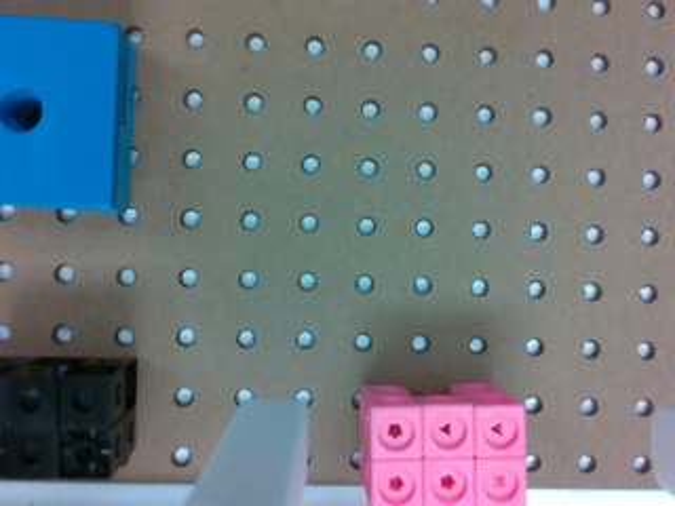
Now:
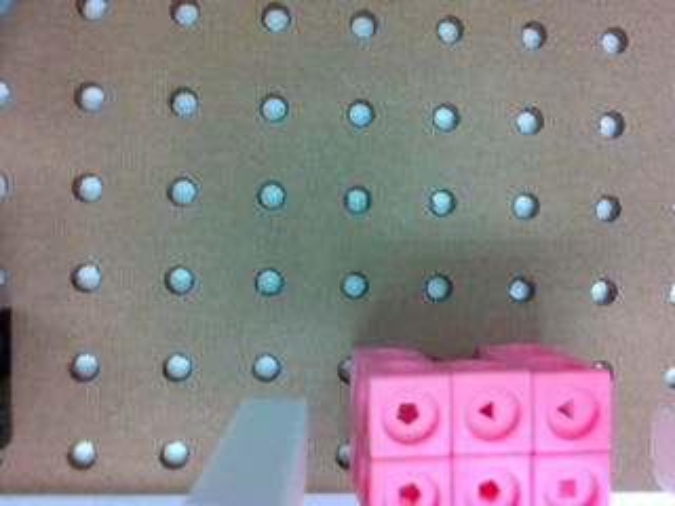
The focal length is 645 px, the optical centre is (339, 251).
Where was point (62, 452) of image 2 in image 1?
[168, 454]
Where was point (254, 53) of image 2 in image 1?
[296, 188]
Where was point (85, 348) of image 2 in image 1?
[184, 384]
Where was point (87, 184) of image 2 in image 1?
[187, 275]
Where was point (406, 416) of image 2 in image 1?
[393, 432]
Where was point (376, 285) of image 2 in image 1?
[377, 342]
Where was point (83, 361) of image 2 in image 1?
[182, 392]
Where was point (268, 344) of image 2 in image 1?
[305, 382]
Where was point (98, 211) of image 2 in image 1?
[194, 293]
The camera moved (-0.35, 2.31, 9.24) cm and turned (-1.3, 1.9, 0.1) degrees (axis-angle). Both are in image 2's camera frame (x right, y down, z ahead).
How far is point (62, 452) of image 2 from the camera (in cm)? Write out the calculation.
Same point in image 1: (168, 454)
Lens distortion: small
Without the rotation = (168, 454) rotated by (1.3, -1.9, -0.1) degrees = (147, 440)
Shift in x = 147 − 62 = 85 px
Pixels from centre = 147 − 339 = -192 px
Depth = (focal length × move right − pixels from centre × move ahead) / shift = (645 × (-0.35) − (-192) × 9.24) / 85 = (-225.75 − (-1774.08)) / 85 = 1548.33 / 85 = 18.2 cm
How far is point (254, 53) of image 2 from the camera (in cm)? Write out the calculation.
Same point in image 1: (296, 188)
Lens distortion: small
Without the rotation = (296, 188) rotated by (1.3, -1.9, -0.1) degrees = (274, 173)
Shift in y = 173 − 53 = 120 px
Pixels from centre = 173 − 251 = -78 px
Depth = (focal length × move down − pixels from centre × move ahead) / shift = (645 × 2.31 − (-78) × 9.24) / 120 = (1489.95 − (-720.72)) / 120 = 2210.67 / 120 = 18.4 cm
